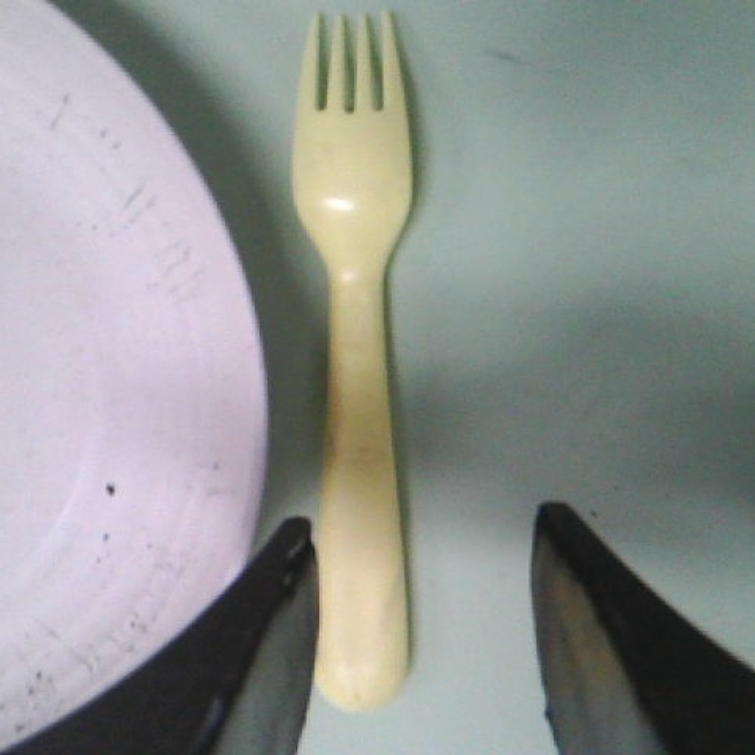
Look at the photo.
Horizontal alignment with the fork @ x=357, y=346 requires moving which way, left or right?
left
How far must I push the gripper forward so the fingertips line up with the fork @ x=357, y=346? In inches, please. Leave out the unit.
2.6
